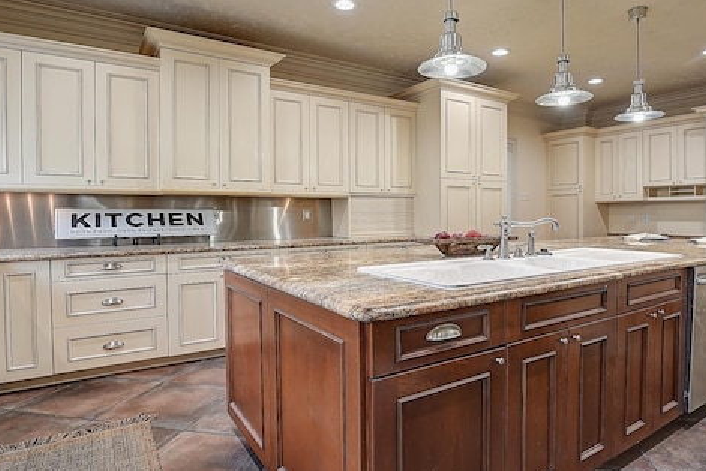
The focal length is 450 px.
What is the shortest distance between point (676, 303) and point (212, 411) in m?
2.49

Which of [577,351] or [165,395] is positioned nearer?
[577,351]

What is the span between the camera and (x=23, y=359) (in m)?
2.99

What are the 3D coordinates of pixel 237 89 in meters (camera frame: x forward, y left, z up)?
(3.70, 0.92, 1.19)

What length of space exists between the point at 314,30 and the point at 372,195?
1.65 meters

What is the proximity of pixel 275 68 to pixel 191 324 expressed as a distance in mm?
2497

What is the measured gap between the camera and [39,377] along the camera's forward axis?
3.05 meters

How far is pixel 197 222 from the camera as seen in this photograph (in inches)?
151

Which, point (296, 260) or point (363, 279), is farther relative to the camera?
point (296, 260)

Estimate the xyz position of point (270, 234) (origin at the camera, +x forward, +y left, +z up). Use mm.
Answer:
(4312, 757, 13)

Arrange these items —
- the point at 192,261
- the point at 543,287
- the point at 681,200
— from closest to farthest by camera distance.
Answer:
the point at 543,287
the point at 192,261
the point at 681,200

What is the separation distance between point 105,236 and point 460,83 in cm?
347

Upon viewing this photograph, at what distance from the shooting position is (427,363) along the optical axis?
1.23 meters

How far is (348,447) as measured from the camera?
48.4 inches

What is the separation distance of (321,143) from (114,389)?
252cm

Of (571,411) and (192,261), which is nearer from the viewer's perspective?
(571,411)

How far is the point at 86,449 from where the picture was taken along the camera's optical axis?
7.38ft

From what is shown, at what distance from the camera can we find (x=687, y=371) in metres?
2.10

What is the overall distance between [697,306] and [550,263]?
760mm

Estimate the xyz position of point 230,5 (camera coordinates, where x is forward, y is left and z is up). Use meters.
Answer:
(3.37, 0.90, 1.71)

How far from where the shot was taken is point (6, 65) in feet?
10.0

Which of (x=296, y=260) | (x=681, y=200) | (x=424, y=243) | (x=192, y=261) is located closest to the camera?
(x=296, y=260)

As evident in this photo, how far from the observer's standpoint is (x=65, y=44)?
317 centimetres
